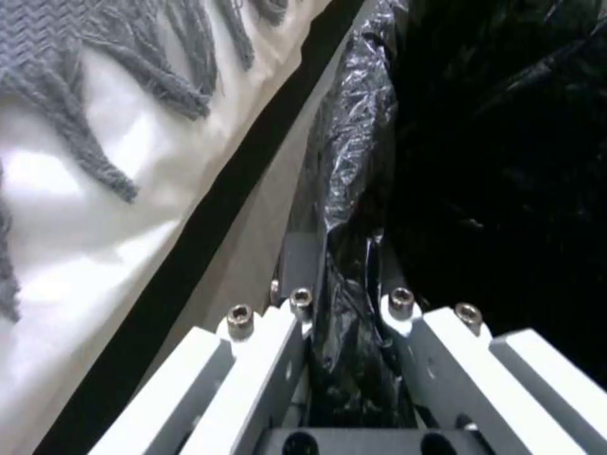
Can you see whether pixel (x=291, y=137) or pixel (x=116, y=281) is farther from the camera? Pixel (x=291, y=137) is further away.
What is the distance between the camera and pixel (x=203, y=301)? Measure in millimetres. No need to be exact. That's 447 mm.
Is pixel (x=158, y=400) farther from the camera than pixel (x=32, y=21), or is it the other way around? Pixel (x=32, y=21) is further.
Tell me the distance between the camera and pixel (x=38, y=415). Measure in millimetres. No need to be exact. 217 mm from the camera.
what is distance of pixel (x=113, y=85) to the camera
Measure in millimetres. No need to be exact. Estimated at 229 mm.
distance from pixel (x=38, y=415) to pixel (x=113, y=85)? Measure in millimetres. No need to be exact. ~186 mm
